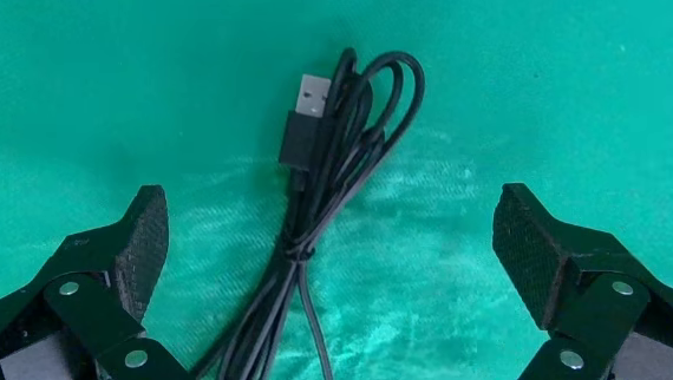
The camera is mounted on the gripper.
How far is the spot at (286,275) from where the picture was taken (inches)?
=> ~6.3 in
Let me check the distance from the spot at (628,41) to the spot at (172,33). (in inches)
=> ~5.8 in
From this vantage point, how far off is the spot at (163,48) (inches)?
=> ~5.6 in
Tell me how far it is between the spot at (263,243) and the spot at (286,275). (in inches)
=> ~0.5 in
